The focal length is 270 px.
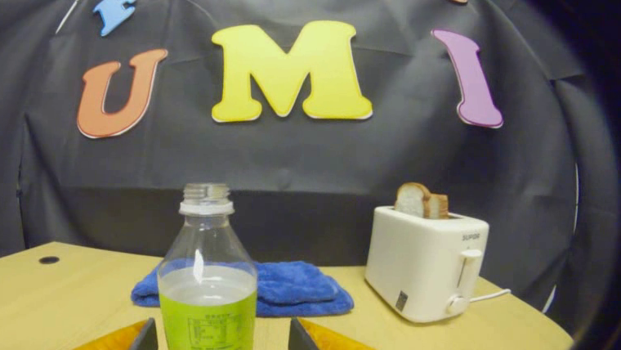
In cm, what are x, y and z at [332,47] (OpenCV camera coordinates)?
(7.6, -34.0, 55.7)

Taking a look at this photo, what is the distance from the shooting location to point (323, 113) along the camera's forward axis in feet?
1.762

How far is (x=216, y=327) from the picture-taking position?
103 millimetres

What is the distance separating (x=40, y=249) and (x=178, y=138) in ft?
1.788

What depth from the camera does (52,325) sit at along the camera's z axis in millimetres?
146

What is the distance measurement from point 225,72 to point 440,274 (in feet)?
2.034

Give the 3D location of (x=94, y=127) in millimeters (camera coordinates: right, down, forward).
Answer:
(-620, -192, 576)

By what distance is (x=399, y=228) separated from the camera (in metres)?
0.376

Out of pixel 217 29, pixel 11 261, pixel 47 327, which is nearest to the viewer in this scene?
pixel 47 327

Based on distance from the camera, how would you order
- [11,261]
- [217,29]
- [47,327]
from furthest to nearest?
[217,29] > [11,261] > [47,327]

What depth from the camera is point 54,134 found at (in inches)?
22.78

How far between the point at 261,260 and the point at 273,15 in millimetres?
706

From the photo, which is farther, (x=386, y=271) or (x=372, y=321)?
(x=386, y=271)

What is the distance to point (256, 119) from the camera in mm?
546

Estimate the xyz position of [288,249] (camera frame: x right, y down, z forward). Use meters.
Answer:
(-0.043, 0.178, 0.533)

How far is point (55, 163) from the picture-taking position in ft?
1.840

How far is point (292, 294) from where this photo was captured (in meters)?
0.330

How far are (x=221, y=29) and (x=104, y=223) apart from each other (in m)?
0.703

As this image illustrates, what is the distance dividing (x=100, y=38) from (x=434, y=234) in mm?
1201

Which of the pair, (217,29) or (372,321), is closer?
(372,321)

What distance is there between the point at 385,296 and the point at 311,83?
0.485 meters

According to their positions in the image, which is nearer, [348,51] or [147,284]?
[147,284]

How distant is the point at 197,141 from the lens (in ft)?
1.792
